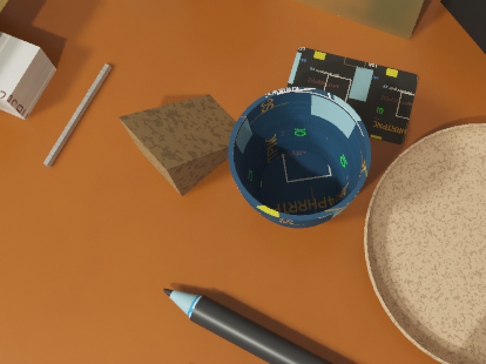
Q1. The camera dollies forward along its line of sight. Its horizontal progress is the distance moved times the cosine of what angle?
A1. 71°.

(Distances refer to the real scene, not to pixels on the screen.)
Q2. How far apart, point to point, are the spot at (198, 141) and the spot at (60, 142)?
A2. 0.098 m.

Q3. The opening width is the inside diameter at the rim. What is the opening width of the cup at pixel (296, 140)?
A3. 0.072 m.

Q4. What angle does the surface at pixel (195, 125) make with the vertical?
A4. 49°.

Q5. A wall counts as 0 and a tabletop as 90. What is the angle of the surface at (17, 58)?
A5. 90°.

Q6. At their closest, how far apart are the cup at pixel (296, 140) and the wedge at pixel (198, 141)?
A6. 0.020 m.

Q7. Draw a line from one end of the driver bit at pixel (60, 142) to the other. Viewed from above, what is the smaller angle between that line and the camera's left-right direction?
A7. 64°.

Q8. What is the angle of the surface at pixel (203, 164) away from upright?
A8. 0°.

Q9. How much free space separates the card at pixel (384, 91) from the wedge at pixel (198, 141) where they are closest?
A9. 0.026 m.

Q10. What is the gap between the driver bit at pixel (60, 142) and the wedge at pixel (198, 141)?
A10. 0.046 m.

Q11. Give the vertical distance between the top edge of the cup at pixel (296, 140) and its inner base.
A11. 0.061 m.

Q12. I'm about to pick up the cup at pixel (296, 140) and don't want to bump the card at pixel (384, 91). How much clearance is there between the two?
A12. 0.022 m.

